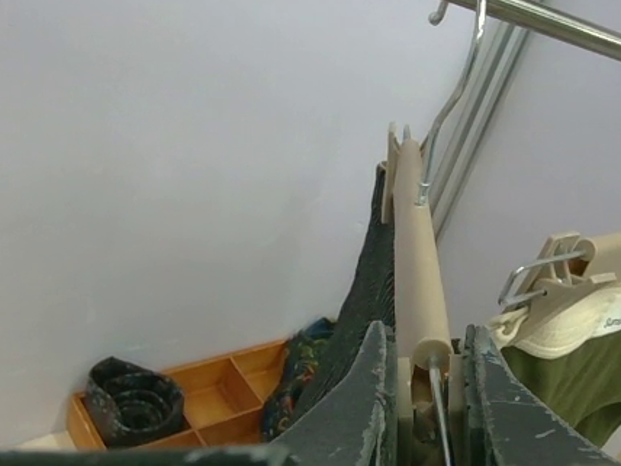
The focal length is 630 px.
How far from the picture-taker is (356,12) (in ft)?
2.011

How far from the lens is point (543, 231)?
71.1 cm

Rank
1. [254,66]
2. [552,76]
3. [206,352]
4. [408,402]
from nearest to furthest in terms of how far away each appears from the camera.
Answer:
[408,402] → [254,66] → [552,76] → [206,352]

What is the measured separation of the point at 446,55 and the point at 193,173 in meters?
0.315

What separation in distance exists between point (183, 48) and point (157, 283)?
0.239 meters

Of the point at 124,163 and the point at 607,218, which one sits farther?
the point at 607,218

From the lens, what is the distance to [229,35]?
559mm

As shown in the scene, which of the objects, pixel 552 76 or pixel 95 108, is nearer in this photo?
pixel 95 108

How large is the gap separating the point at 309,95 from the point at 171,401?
34.1 cm

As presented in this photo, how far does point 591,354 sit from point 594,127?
1.348 ft

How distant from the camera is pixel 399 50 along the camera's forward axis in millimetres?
668

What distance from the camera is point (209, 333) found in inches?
29.32

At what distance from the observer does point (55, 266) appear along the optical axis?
0.591 metres

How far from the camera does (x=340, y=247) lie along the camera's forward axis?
2.606 ft

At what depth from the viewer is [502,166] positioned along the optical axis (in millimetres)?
753

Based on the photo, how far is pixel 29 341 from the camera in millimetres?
618

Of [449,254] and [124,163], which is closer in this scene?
[124,163]

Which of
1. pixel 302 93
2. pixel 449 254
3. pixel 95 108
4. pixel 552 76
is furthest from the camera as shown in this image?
pixel 449 254

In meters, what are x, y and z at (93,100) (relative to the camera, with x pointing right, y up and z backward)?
(-0.162, 0.101, -0.529)

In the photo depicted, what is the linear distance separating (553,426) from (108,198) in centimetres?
54.4

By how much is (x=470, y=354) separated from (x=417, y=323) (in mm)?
22

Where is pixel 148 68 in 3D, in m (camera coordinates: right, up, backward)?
(-0.124, 0.130, -0.538)

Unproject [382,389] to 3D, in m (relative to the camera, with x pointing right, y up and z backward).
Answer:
(0.012, -0.026, -0.103)
